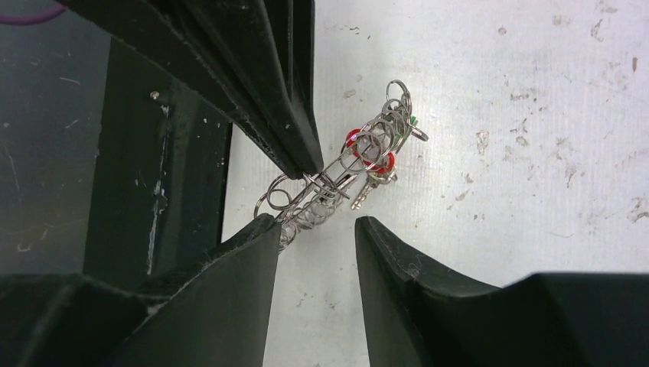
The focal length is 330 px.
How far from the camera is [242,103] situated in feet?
0.379

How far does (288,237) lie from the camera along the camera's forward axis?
29.7 centimetres

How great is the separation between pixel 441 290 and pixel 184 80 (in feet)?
0.317

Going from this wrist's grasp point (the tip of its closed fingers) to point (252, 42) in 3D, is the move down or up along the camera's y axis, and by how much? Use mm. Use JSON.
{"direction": "up", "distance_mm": 60}

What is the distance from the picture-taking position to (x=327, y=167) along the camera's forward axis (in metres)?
0.292

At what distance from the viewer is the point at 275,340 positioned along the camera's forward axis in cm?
29.4

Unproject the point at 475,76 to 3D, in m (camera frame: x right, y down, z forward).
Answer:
(0.135, -0.093, 0.291)

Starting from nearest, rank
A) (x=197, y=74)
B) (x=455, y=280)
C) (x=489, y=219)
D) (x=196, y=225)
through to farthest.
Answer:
(x=455, y=280) → (x=197, y=74) → (x=489, y=219) → (x=196, y=225)

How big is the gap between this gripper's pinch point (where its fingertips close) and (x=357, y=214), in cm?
15.3

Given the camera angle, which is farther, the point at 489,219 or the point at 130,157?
the point at 130,157

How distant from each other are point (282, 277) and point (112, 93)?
0.250 metres

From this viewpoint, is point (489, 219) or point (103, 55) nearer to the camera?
point (489, 219)

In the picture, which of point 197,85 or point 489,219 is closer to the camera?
point 197,85

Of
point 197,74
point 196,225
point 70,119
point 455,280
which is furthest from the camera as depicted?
point 70,119

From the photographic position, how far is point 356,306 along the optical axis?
11.35 inches

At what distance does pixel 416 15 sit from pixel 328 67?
0.093m

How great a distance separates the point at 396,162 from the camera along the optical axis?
294 millimetres

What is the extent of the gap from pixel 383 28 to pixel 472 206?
0.588 ft

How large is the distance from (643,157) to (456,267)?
0.578 feet

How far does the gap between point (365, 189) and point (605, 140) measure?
0.670ft

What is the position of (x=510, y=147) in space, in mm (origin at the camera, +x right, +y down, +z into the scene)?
(162, -30, 283)

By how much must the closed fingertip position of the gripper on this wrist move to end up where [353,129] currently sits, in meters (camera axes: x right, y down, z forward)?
(0.032, -0.066, 0.150)

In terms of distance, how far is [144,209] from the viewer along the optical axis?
317 millimetres

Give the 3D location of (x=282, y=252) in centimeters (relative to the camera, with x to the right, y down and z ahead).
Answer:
(-3.6, 6.3, 30.0)

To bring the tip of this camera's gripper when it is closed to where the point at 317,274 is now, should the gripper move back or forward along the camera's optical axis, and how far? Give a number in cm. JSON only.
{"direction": "forward", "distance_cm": 14.5}

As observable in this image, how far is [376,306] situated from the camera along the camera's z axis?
10.1 centimetres

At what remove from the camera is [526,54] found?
0.287 meters
